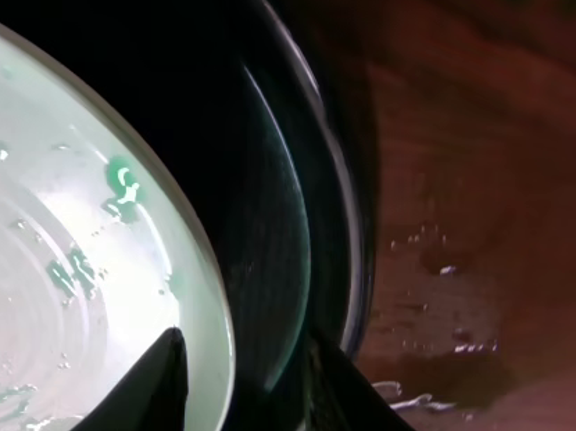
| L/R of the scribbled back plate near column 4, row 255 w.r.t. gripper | left |
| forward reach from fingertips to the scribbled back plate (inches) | 1.1 |
